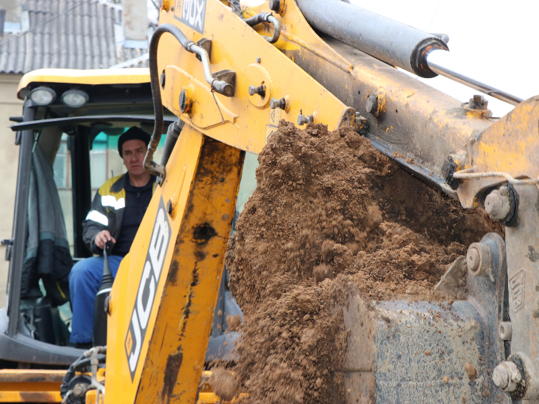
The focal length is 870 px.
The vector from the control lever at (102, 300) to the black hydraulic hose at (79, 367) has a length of 0.40 m.
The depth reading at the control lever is 4.27 m.
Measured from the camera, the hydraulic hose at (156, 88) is 3.32 m away.
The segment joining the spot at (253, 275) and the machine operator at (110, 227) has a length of 2.25 m.
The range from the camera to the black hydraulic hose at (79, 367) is 3.97 m.
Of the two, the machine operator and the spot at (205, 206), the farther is the machine operator.
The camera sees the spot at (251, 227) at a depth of 2.70 m.
